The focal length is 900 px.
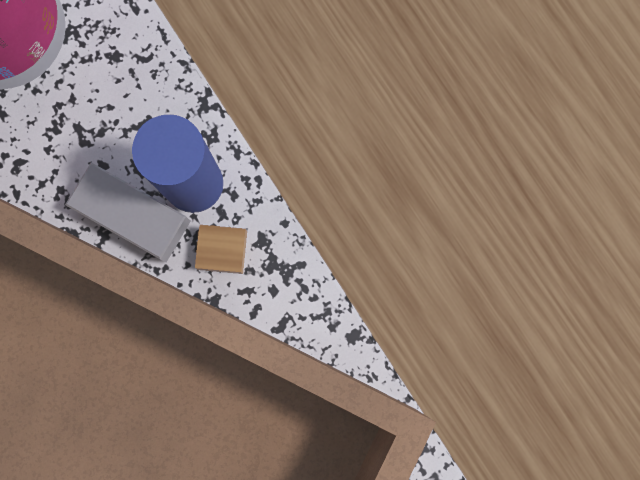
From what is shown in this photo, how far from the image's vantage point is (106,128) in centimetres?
46.2

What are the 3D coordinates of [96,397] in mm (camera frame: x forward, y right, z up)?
(444, -110, -78)

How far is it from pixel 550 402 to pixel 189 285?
84.4 centimetres

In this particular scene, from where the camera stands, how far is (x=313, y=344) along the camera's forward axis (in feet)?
1.48

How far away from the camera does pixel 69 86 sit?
18.30 inches

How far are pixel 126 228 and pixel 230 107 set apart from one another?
0.81 m

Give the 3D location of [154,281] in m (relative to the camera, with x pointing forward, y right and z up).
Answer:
(0.379, -0.070, -0.017)

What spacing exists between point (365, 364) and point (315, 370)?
79 millimetres

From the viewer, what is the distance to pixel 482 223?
1.21 meters

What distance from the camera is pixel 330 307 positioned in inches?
17.82

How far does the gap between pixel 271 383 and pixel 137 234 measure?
0.323 ft

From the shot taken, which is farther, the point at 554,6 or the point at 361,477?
the point at 554,6

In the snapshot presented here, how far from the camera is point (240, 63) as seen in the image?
4.057 ft

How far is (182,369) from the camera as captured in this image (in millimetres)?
446

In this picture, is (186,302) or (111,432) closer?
(186,302)

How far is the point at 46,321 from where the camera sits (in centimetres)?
44.8

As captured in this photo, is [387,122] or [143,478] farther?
[387,122]
